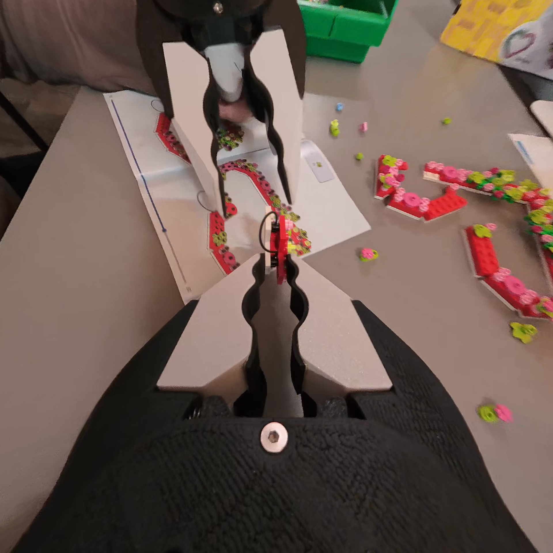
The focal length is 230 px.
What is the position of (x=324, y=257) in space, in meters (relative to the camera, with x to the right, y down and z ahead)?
(0.040, -0.015, 0.193)

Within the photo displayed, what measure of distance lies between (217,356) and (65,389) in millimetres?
129

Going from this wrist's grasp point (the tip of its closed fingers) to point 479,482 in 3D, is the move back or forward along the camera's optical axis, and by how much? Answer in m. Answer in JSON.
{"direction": "back", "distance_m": 0.106}

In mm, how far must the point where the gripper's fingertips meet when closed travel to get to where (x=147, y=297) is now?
95

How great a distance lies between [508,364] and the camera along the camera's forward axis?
0.174 meters

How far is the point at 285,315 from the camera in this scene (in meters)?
0.170

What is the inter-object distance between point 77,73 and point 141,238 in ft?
0.619

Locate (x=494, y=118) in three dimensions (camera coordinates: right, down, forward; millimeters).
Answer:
(291, -210, 309)

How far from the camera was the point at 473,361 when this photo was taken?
17.2cm

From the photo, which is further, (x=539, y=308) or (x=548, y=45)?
(x=548, y=45)

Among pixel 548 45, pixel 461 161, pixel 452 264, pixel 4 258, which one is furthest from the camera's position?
pixel 548 45

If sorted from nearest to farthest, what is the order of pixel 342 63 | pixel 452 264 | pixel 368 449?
pixel 368 449
pixel 452 264
pixel 342 63

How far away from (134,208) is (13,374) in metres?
0.131

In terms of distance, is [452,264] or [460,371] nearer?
[460,371]

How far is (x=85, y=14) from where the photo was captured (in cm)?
19.2

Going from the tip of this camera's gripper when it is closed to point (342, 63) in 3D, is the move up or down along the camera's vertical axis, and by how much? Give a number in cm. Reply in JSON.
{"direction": "up", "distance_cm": 28.2}

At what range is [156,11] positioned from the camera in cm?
13.4

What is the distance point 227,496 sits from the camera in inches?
1.66

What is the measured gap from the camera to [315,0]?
0.360 m

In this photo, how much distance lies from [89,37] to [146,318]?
0.835 feet

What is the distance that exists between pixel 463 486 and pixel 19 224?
0.273 metres

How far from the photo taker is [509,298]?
189 millimetres

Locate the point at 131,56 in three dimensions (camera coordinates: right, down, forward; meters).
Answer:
(-0.133, -0.202, 0.213)

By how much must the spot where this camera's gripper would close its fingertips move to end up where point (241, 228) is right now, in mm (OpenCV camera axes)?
(-29, -27, 40)

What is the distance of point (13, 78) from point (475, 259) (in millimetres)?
477

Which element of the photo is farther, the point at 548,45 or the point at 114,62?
the point at 548,45

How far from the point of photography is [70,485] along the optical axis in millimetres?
47
